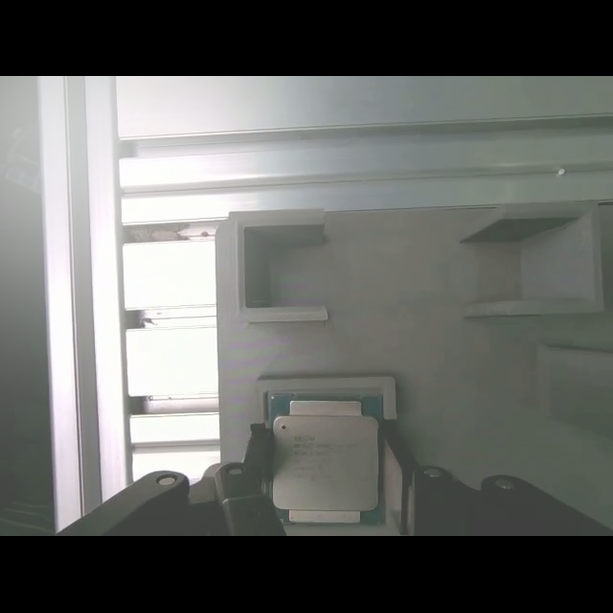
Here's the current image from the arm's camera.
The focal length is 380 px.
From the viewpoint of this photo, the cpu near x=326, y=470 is 150 mm away.
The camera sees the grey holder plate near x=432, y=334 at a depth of 165 mm.
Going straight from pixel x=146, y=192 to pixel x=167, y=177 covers 13 mm.
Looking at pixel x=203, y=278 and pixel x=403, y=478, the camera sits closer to pixel x=403, y=478.
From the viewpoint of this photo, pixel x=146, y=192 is 178 mm away.
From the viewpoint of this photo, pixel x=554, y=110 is 172 mm away.
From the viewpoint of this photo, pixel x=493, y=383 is 165 mm away.
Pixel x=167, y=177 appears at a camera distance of 175 mm.
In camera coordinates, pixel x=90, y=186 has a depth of 176 mm.
